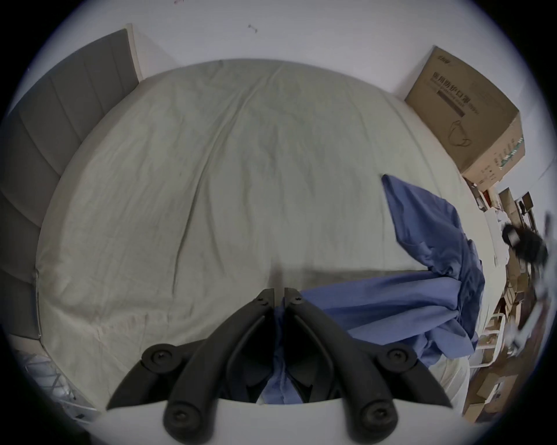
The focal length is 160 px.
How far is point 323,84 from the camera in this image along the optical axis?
0.395 meters

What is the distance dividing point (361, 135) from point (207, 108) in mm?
317

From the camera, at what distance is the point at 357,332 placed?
14.2 centimetres

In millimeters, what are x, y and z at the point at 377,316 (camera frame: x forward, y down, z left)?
(150, 109, -115)

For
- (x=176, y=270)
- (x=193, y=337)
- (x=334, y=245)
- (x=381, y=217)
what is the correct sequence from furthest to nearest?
1. (x=381, y=217)
2. (x=334, y=245)
3. (x=176, y=270)
4. (x=193, y=337)

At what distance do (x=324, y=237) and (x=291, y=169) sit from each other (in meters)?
0.101

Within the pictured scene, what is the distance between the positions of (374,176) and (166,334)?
1.147ft

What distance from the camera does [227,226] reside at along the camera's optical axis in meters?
0.170

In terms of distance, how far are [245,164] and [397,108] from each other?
73.9cm

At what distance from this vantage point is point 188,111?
0.819ft

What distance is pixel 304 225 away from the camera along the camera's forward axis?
0.597ft

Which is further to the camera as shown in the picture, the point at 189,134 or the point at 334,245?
the point at 189,134

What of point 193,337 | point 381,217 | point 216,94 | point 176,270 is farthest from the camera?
point 216,94

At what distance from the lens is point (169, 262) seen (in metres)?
0.146

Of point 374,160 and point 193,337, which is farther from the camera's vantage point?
point 374,160

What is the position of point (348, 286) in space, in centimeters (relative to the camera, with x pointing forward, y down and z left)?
(15.1, 6.5, -7.1)

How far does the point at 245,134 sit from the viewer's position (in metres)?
0.230

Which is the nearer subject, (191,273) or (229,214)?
(191,273)

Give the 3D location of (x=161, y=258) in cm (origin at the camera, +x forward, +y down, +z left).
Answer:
(14.5, 3.8, 12.5)

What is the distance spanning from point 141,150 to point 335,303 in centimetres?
35.9

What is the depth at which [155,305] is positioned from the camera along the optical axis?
0.411 feet

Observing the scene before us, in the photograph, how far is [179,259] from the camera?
0.149 metres

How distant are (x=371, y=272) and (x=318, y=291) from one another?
0.242ft
